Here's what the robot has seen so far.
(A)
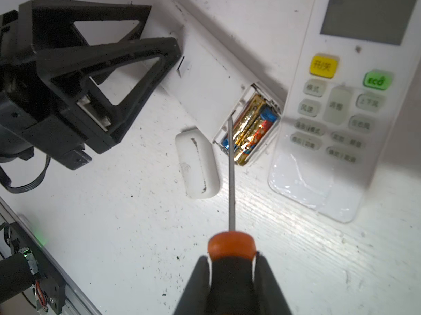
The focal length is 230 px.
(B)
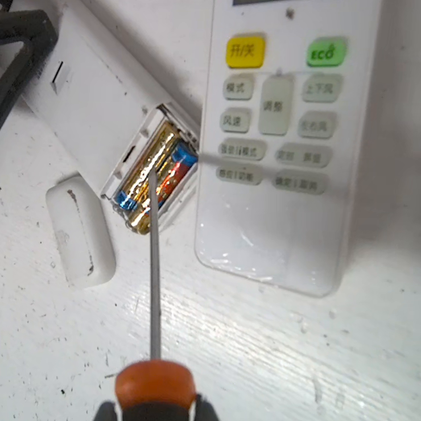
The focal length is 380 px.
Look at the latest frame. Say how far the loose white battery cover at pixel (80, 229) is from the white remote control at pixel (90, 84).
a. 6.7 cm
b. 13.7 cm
a. 6.7 cm
